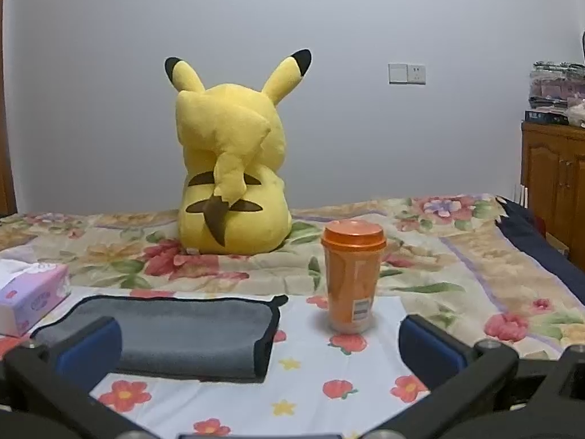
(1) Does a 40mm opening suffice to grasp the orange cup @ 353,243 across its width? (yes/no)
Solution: no
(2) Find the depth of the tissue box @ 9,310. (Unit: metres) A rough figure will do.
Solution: 0.49m
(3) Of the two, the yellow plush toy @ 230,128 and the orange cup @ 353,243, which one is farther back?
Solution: the yellow plush toy
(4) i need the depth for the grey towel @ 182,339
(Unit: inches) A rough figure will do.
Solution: 19in
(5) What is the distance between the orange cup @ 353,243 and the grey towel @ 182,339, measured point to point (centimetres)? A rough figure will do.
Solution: 24cm
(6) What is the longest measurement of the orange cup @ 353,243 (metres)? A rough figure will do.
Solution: 0.15m
